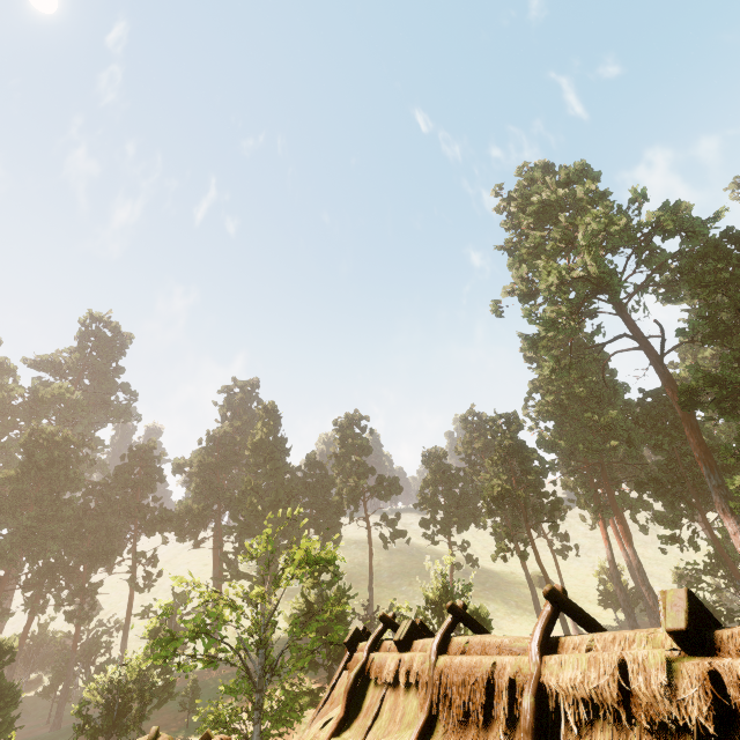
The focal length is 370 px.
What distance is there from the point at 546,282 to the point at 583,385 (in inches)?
629

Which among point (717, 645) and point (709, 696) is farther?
point (717, 645)

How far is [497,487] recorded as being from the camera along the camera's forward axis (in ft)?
122

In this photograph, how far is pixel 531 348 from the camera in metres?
41.2

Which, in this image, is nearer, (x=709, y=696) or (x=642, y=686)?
(x=709, y=696)

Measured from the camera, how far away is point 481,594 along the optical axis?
2422 inches

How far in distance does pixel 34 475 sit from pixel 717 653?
183 ft

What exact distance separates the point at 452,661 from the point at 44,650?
69238 millimetres

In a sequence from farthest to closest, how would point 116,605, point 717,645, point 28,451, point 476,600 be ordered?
point 116,605 > point 476,600 > point 28,451 > point 717,645

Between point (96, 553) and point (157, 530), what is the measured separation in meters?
7.64

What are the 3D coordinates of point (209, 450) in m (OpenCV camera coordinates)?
(-23.51, 11.80, 54.31)

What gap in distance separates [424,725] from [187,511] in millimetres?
51239

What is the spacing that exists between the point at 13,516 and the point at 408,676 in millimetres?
52059

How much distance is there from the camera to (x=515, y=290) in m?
44.1

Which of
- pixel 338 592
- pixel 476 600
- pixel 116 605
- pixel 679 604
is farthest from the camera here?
pixel 116 605

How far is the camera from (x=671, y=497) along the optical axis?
36406 mm

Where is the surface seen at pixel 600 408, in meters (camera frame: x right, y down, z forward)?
(27.76, 4.66, 44.53)

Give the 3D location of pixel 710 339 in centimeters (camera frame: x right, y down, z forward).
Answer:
(2719, -245, 2955)

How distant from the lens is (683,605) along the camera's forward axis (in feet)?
8.36

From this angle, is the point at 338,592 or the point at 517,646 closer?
the point at 517,646

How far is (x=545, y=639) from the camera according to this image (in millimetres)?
3373

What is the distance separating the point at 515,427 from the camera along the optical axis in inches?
1673

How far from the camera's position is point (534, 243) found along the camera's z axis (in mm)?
38750
